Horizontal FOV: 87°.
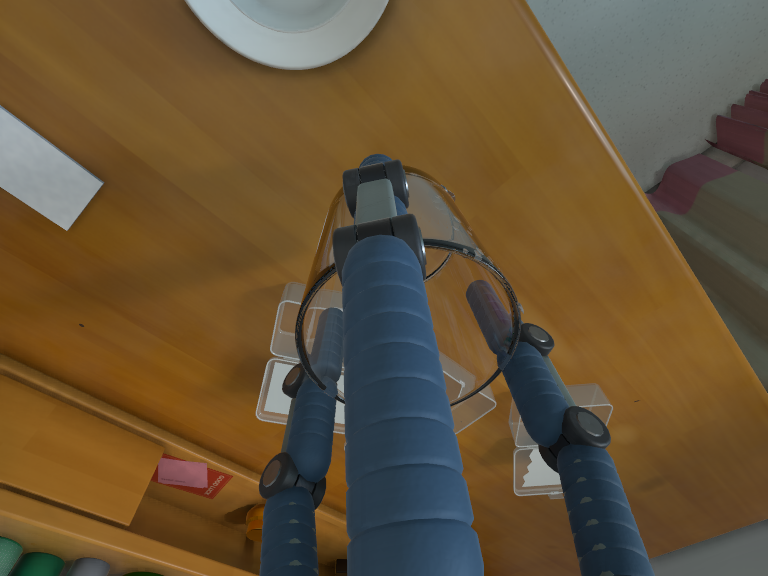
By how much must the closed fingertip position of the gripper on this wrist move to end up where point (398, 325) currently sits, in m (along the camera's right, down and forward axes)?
(-0.005, 0.009, -0.113)

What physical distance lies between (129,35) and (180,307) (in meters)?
0.185

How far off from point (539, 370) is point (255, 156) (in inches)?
8.26

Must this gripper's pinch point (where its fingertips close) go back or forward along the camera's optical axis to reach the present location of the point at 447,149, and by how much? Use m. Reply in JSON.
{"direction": "forward", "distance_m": 0.081}

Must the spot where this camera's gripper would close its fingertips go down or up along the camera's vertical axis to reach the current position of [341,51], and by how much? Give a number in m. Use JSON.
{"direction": "up", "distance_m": 0.116}

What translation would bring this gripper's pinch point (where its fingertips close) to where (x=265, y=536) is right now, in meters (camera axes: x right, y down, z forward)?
(-0.041, 0.075, -0.059)

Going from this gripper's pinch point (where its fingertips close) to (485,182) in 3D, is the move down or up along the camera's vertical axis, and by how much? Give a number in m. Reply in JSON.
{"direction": "up", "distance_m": 0.067}

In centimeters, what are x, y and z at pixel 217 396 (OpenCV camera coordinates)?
(-15.7, 10.2, 38.1)

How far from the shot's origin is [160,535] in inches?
17.33

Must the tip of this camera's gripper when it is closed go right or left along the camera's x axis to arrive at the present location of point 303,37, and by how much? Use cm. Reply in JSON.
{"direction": "left", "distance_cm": 4.8}

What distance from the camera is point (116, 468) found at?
1.176 feet

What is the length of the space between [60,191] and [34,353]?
168mm

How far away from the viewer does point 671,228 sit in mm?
870

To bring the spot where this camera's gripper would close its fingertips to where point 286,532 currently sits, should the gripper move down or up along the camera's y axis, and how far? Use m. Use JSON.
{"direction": "down", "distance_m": 0.072}

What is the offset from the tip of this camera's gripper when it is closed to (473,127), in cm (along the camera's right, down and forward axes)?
(4.8, -9.6, 7.4)

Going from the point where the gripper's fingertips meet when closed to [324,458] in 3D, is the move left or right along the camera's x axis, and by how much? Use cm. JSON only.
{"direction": "left", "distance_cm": 2.7}

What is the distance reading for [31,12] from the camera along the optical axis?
0.691ft

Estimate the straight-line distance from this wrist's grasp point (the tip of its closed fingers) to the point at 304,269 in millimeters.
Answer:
145

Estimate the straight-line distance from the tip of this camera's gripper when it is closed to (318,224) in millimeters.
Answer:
127

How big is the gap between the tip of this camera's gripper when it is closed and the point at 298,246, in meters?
0.139
